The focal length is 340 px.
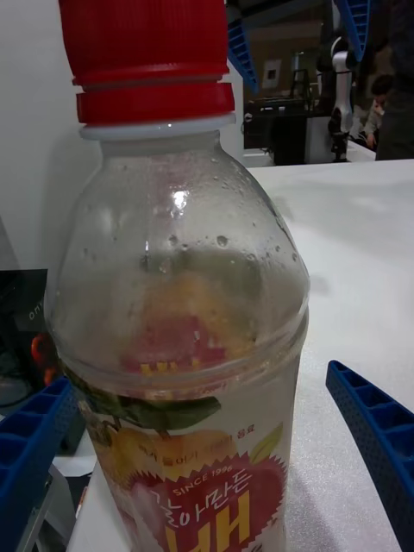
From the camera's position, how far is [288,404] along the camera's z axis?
0.281 ft

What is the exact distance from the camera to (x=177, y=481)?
0.078 metres

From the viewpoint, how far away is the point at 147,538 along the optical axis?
102mm

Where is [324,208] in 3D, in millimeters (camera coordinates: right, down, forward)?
(202, -117, 563)

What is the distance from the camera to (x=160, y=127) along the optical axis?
0.066m

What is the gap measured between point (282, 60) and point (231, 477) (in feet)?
11.568

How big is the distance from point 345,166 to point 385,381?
2.188 feet

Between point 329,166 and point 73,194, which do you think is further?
point 73,194

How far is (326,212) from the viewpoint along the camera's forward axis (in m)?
0.542

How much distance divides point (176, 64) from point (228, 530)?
11.9 centimetres

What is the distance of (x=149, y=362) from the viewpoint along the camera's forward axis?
0.066 m

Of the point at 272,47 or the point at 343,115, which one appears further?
the point at 272,47

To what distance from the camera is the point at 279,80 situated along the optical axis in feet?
9.887

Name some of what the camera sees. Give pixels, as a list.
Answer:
- bottle [182, 327]

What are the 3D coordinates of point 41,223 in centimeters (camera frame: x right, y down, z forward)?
(-47.0, -16.0, 98.2)

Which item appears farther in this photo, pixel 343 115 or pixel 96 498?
pixel 343 115

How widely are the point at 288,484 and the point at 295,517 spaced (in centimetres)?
1.6

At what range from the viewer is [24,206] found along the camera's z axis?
3.132 ft
